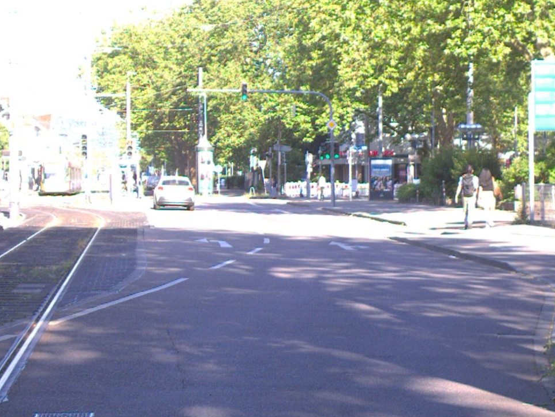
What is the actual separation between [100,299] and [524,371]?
29.2 feet

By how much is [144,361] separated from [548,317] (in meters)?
7.18

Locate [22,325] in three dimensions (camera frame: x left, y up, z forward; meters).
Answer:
(2.58, -1.18, 20.03)

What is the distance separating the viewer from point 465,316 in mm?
22596

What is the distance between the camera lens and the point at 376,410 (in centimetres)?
1328

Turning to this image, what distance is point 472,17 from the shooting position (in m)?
69.7

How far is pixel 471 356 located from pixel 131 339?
3.36 meters

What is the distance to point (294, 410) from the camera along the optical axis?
1319 cm

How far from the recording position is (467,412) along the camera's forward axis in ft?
43.3

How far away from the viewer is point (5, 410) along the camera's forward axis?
43.6ft

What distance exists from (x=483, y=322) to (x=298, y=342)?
3.20 m

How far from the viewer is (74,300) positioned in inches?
961

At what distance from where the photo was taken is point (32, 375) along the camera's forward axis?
1534 centimetres

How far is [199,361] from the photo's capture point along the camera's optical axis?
55.6 feet

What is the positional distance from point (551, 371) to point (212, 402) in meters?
3.88

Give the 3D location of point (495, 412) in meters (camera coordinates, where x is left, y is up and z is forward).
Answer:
(-1.45, -1.35, 13.23)

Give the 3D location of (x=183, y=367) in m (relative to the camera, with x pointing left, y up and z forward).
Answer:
(0.77, -1.29, 16.21)
